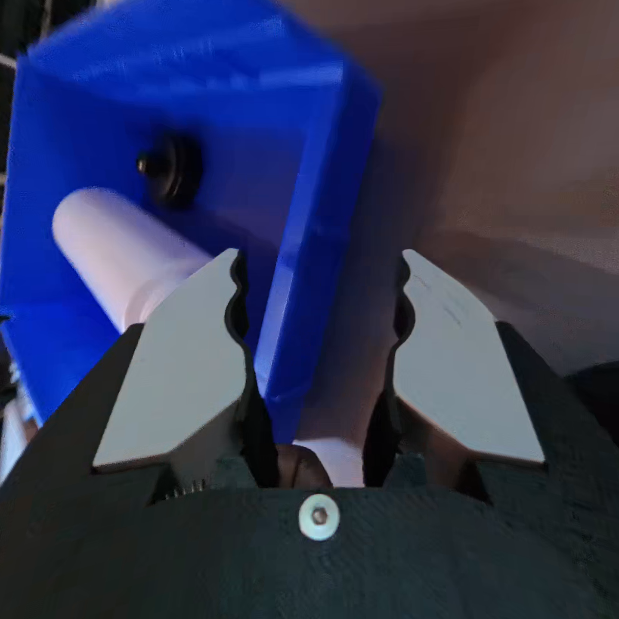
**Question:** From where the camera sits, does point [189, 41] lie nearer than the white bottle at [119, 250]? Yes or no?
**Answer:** yes

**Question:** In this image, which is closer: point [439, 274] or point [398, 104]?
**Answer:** point [439, 274]

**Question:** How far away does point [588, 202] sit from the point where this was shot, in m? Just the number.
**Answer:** 0.115

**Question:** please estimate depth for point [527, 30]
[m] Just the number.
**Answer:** 0.123

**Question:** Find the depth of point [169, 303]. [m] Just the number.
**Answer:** 0.099

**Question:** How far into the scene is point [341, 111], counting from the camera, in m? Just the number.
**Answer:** 0.127

